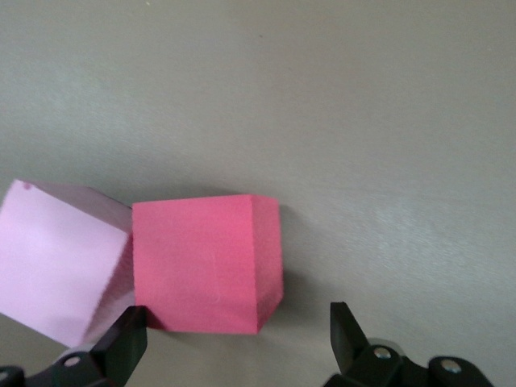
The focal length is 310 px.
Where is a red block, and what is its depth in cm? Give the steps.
Position in the image: (205, 261)
Edges: (205, 197), (210, 332)
Span in pixels = sqrt((210 - 205)**2 + (332 - 197)**2) = 135 px
Physical span ~ 5.9 cm
Distance = focal length * physical span / span in pixels = 310 * 5.9 / 135 = 13.5 cm
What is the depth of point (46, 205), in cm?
14.7
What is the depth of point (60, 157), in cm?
20.9
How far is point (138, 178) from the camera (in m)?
0.206
